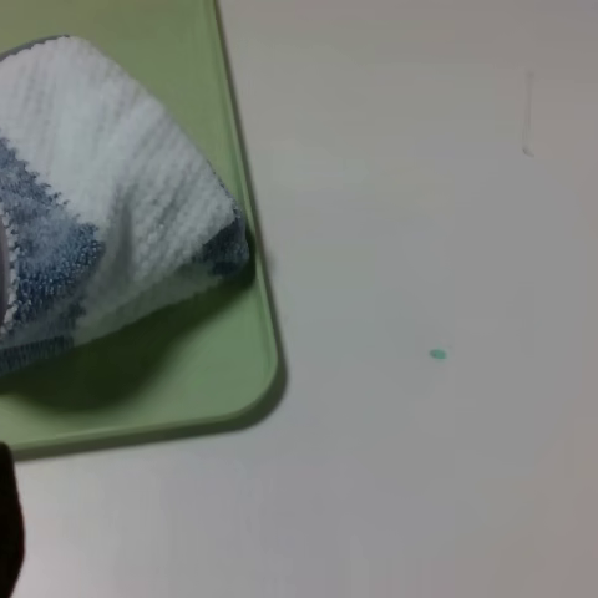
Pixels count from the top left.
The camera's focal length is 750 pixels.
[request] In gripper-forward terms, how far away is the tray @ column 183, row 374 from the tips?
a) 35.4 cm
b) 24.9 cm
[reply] b
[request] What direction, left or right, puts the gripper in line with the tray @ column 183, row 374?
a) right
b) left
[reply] b
